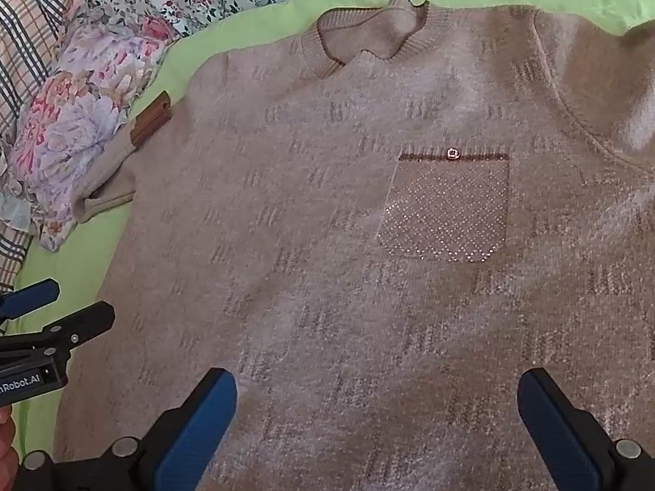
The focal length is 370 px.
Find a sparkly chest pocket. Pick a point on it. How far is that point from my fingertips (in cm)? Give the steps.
Where the fingertips would meet: pixel (379, 373), depth ≈ 12.9 cm
Sparkly chest pocket: pixel (449, 207), depth ≈ 19.9 cm
Ahead = object depth − fingertip depth = 19.9 − 12.9 = 7.0 cm
Right of the fingertips ≈ 3.9 cm
Down from the fingertips ≈ -7.2 cm
Straight-line distance = √(ahead² + right² + down²) = √(7.0² + 3.9² + (-7.2)²) = 10.8 cm
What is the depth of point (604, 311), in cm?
13.9
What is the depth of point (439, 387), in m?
0.149
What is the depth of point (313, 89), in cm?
28.2
